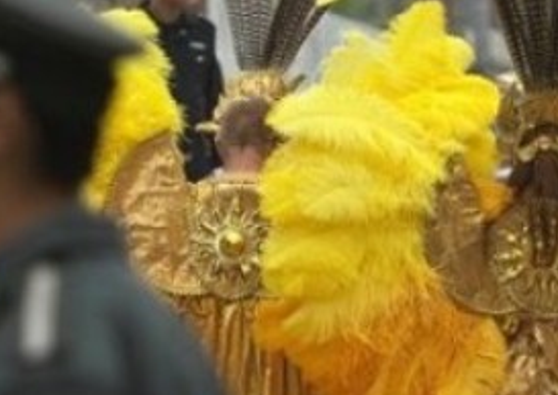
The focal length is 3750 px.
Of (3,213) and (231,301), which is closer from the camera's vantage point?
(3,213)

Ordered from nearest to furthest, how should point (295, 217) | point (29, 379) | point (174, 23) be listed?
point (29, 379) < point (295, 217) < point (174, 23)

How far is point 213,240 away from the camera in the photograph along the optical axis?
10273 millimetres

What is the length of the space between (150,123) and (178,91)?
2.18 m

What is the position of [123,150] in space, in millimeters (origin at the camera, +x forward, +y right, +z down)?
(10388, -430, -130)

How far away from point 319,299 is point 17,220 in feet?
19.6

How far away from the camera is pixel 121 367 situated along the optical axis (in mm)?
3690

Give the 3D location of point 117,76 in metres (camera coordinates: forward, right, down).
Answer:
(3.91, -0.17, -0.13)

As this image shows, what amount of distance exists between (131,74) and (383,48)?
76 cm

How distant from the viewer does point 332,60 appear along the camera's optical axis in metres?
10.2

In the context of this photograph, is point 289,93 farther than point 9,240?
Yes

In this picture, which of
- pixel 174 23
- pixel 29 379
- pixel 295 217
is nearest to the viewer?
pixel 29 379

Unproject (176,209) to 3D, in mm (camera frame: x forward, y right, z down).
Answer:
(10353, -282, 34)

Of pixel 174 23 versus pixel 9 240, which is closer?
pixel 9 240

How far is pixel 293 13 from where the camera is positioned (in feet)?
34.2

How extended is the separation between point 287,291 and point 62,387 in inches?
243

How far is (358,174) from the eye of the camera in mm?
9771

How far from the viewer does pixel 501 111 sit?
1018 cm

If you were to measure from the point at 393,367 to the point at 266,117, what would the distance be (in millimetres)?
806

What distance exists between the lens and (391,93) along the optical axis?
10120mm

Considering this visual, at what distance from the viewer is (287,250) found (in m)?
9.78

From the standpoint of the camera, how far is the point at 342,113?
387 inches

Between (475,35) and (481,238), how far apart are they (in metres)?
56.8
